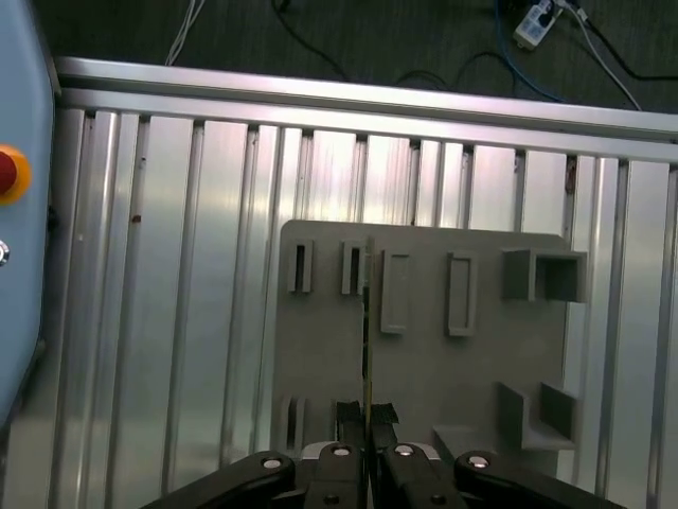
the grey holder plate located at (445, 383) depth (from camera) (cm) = 29.7
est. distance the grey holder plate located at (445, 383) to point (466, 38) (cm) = 115.0
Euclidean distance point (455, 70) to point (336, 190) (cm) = 102.9
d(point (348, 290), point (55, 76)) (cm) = 24.3
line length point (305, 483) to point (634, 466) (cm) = 32.0
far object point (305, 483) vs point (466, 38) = point (466, 38)
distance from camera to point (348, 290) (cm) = 27.7
